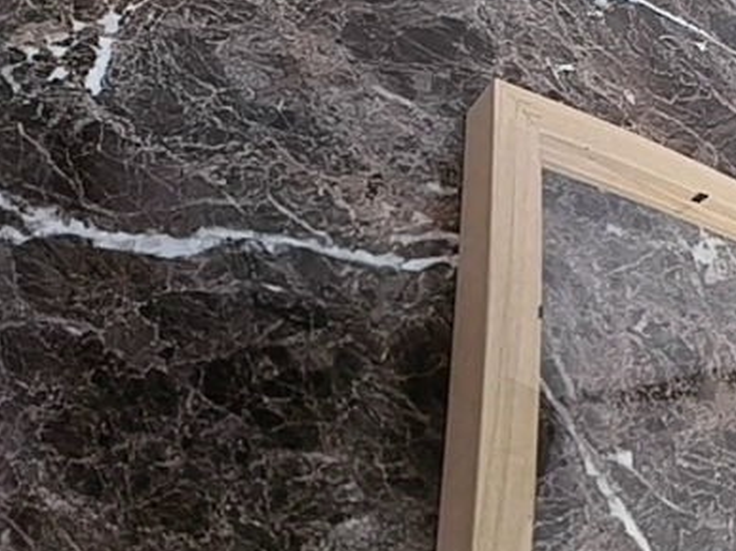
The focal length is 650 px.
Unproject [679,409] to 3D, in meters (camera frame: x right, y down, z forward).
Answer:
(0.123, 0.052, 0.233)

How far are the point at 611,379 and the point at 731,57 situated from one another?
247mm

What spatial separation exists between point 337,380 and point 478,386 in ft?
0.140

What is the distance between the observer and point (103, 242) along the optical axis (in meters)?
0.190

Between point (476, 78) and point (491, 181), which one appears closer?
point (491, 181)

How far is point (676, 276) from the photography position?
258 millimetres

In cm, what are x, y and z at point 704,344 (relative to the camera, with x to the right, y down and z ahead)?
(14.2, 2.8, 25.0)

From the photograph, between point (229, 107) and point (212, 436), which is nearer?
point (212, 436)

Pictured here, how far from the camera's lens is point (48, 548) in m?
0.153

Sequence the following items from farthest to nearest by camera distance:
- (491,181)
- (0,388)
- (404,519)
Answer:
(491,181)
(404,519)
(0,388)

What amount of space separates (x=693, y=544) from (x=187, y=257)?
0.211 metres

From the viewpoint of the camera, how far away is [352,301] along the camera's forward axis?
20.8 cm

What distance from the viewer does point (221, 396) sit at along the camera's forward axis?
0.184m

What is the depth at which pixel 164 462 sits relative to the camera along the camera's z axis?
0.172m

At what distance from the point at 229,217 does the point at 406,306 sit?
6.4 centimetres

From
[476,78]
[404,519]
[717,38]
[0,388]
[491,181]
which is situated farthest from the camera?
[717,38]

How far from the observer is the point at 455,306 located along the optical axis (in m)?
0.215

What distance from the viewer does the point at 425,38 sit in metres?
0.260

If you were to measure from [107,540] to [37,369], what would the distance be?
0.171ft

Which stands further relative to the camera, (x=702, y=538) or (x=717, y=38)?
(x=717, y=38)

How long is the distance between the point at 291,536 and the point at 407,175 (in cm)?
12.9

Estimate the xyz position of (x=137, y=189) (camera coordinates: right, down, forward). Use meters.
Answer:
(-0.073, -0.028, 0.199)

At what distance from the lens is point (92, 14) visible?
0.713ft
